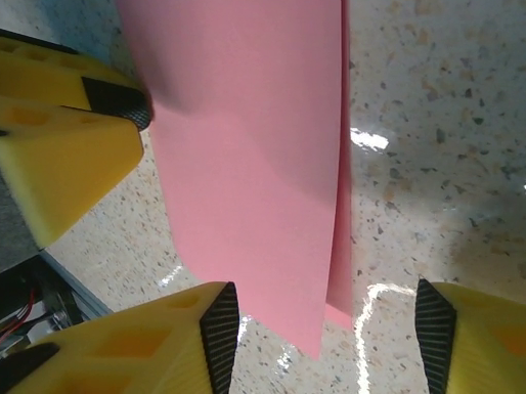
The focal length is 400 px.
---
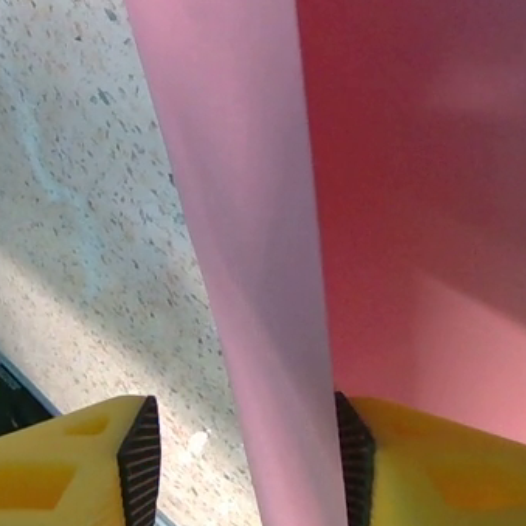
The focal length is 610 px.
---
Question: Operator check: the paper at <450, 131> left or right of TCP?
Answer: Right.

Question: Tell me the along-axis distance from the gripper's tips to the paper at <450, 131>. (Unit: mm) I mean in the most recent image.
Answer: 15 millimeters.

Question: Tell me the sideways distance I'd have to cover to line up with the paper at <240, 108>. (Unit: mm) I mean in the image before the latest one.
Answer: 26 millimeters to the left.

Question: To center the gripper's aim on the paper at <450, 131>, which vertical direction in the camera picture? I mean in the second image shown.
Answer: Up.

